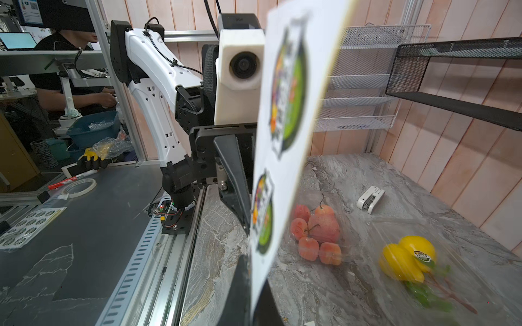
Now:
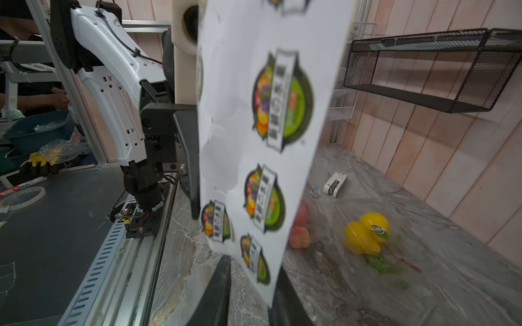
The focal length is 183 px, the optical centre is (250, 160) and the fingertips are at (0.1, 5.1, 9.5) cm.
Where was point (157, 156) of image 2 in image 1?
[203, 172]
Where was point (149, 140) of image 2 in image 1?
[197, 160]
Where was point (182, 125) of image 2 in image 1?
[223, 150]
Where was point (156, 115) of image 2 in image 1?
[206, 142]
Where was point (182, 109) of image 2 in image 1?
[223, 134]
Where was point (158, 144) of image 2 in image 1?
[204, 164]
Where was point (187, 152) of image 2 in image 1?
[234, 178]
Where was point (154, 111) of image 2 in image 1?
[205, 138]
